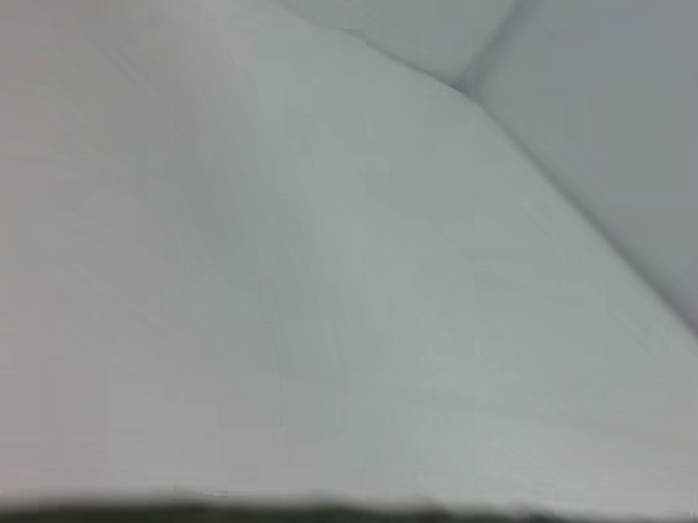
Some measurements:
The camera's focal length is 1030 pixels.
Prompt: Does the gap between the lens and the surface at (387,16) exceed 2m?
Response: Nope

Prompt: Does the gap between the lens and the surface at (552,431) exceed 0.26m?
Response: Yep

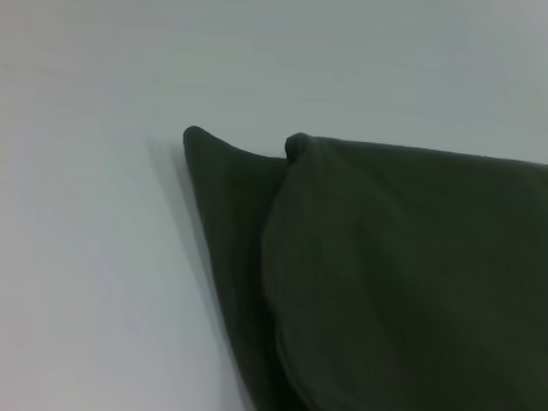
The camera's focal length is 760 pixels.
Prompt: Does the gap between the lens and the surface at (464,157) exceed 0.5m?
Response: Nope

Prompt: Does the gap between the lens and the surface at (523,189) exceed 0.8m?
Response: Nope

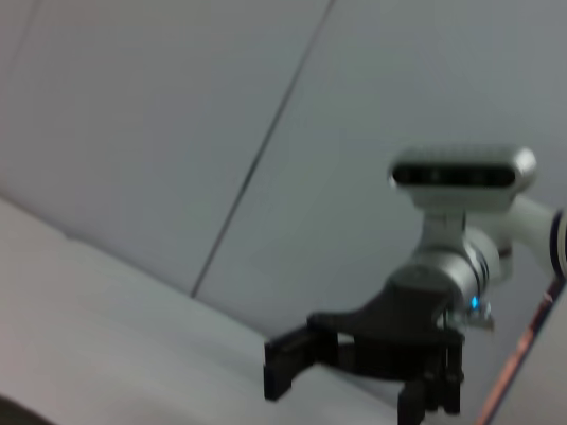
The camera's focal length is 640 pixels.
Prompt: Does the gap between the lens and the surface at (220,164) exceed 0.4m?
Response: Yep

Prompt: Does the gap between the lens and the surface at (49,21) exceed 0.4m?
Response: Yep

